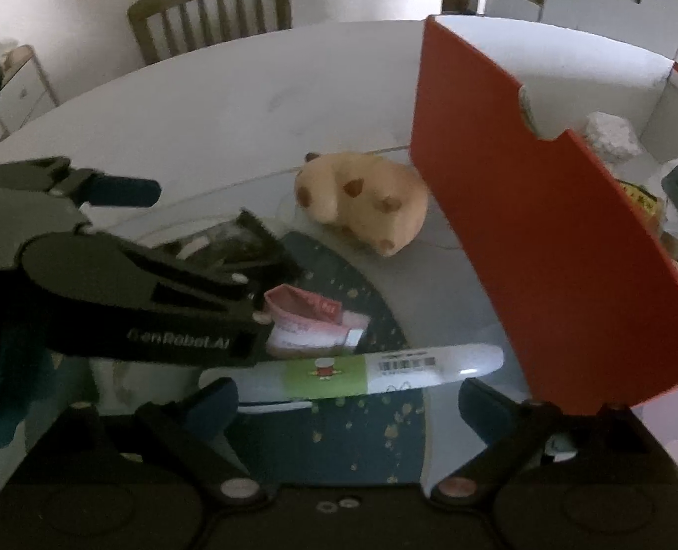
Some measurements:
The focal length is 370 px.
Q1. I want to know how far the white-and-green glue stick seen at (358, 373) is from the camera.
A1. 6.1 inches

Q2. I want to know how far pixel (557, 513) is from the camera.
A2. 1.6 inches

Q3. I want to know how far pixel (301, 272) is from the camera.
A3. 8.1 inches

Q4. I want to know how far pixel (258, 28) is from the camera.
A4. 34.4 inches

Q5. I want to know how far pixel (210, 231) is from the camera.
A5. 7.2 inches

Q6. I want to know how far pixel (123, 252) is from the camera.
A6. 4.4 inches

